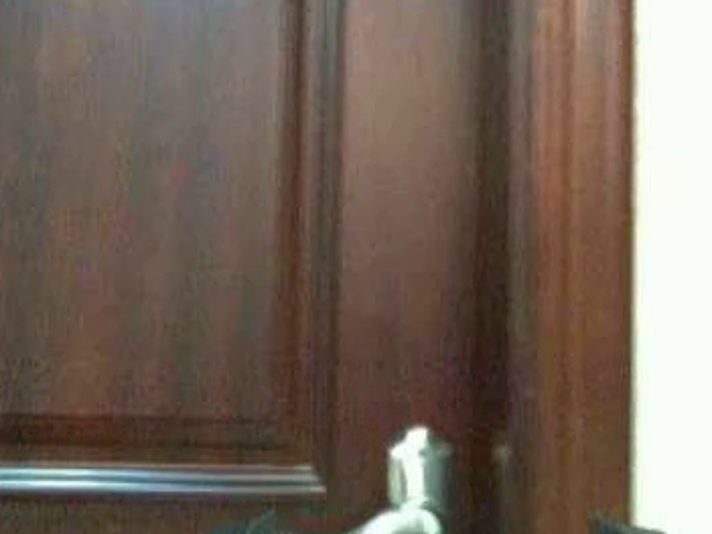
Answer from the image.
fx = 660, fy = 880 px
<question>How far is the surface at (690, 368) from me, looking through this camera (centimetres)?</question>
<answer>roughly 40.2 cm</answer>
<question>What's the depth of the silver lever handle seen at (388, 518) in this frame (centimetres)?</question>
<answer>roughly 45.0 cm</answer>
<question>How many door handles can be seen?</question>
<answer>Just one</answer>
<question>How far does the surface at (106, 372) lie from the point of view of this shot (centimetres)?</question>
<answer>roughly 48.7 cm</answer>
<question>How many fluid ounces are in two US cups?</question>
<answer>There are 16 US fluid ounces in two US cups.</answer>
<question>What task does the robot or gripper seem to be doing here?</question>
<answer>It seems to be approaching a door, probably to open or close it.</answer>
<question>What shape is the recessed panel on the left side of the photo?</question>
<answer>Rectangular, with straight edges</answer>
<question>Let me know the depth of the dark wooden door seen at (47, 183). Answer in centimetres.</question>
<answer>roughly 49.7 cm</answer>
